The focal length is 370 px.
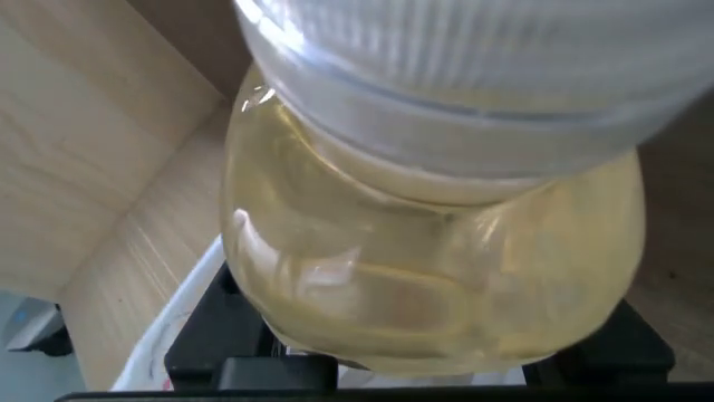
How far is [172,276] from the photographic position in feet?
1.17

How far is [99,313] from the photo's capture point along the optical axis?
1.223 ft

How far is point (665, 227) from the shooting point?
21.1 cm

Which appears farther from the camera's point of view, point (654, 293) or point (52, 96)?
point (52, 96)

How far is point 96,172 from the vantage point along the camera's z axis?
43.2 cm

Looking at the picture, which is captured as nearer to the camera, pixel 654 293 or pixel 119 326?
pixel 654 293

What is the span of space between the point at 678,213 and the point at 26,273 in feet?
2.04

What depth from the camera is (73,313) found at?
0.39m

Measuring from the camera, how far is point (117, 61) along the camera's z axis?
15.75 inches

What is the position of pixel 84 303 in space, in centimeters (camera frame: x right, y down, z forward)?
(-29.9, 11.4, 39.5)

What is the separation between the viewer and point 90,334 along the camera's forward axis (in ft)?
1.18

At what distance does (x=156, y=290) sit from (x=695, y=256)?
1.366 ft

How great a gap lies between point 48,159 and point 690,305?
56.3 centimetres

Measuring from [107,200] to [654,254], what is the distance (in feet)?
1.77

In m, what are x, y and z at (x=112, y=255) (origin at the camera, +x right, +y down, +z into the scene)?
(-0.287, 0.065, 0.424)

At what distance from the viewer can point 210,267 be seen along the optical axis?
218 mm

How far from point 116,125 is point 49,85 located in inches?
2.77

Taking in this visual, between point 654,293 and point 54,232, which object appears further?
point 54,232

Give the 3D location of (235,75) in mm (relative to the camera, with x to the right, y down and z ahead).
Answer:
(-158, -163, 475)

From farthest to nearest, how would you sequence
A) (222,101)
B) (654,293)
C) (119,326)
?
(222,101), (119,326), (654,293)

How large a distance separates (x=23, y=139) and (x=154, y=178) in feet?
0.44

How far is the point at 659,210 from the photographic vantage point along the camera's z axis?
217mm

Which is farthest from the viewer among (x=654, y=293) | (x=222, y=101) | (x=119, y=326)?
(x=222, y=101)
